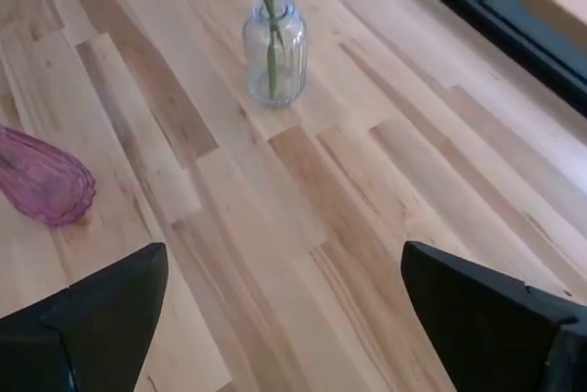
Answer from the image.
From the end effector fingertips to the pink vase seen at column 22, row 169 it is 26.9 cm.
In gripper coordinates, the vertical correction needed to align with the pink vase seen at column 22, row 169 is 2.3 cm down.
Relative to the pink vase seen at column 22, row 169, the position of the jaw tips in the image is lower.
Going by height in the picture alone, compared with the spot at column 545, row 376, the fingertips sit higher.
